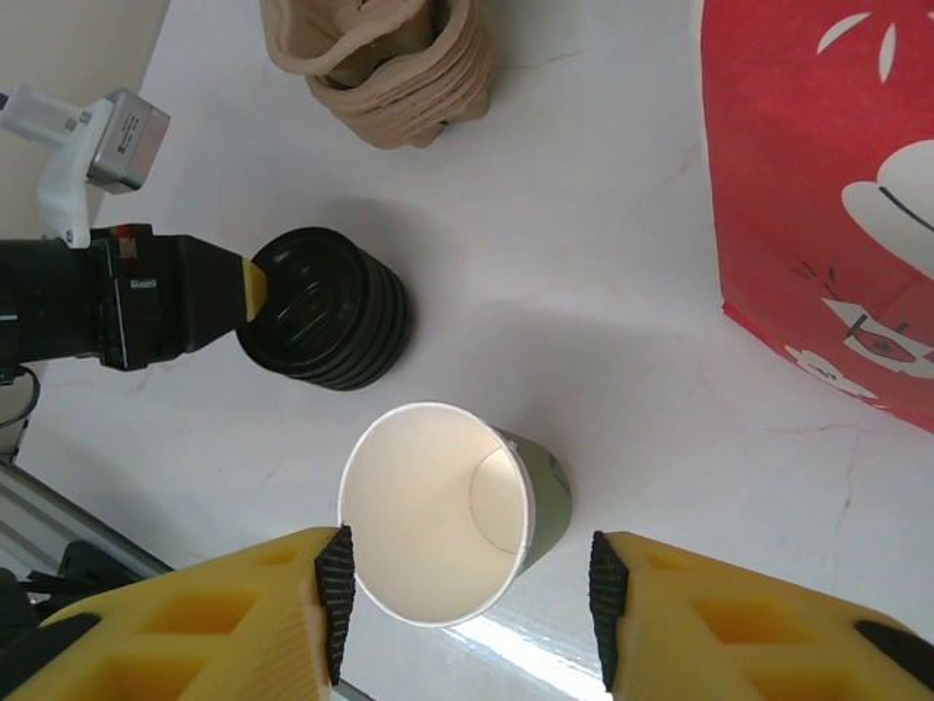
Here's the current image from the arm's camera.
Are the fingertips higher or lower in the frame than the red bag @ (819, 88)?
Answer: The fingertips are lower in the frame.
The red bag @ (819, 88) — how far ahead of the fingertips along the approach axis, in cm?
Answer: Roughly 3.6 centimeters ahead of the tips.
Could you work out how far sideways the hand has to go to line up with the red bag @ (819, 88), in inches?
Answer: From here, 2.3 inches right.
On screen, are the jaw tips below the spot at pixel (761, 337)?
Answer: Yes.
